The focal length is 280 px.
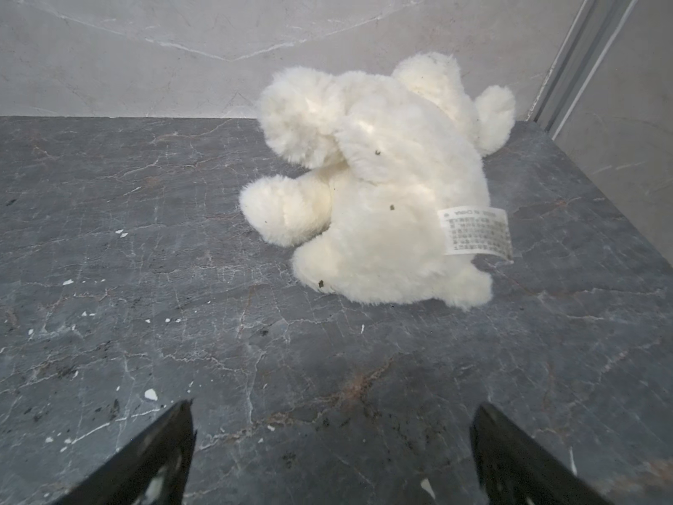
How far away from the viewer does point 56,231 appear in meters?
0.251

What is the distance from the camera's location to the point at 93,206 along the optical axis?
10.71 inches

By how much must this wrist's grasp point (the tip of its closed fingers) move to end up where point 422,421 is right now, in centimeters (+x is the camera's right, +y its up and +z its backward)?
(5.1, -3.9, -6.6)

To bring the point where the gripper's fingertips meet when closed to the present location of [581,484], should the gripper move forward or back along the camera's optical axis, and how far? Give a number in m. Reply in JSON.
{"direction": "back", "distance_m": 0.035}

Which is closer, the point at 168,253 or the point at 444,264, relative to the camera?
the point at 444,264

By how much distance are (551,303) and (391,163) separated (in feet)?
0.561

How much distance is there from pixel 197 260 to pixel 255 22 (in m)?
0.292

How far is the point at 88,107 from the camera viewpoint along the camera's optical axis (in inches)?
16.03

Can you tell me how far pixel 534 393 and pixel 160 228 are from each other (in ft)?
1.009

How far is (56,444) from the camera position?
151 millimetres

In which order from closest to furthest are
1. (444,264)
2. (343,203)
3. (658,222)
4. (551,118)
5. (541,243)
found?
(444,264) < (343,203) < (541,243) < (658,222) < (551,118)

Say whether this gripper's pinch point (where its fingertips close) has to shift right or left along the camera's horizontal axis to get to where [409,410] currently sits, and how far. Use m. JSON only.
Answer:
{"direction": "right", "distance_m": 0.044}

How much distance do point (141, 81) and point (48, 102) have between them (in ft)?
0.477

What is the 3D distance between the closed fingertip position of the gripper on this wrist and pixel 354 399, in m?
0.080

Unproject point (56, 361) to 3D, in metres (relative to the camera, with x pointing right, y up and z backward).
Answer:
(-0.179, -0.065, -0.179)

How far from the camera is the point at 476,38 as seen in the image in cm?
36.2

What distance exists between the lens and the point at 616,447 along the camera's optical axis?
15.5 cm

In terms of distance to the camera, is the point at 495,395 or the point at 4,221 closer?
the point at 495,395

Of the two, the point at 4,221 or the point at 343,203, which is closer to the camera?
the point at 343,203

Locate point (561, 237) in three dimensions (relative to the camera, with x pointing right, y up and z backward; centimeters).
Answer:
(20.1, 1.2, -25.4)

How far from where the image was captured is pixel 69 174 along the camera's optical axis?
0.304 metres

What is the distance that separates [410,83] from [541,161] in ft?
0.675

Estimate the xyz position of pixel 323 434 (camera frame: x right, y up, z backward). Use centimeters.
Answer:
(-0.7, -9.4, -15.6)

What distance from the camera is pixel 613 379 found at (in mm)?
177

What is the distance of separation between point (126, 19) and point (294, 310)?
1.316 ft

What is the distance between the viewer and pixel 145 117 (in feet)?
1.358

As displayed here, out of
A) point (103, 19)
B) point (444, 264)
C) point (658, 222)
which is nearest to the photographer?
point (444, 264)
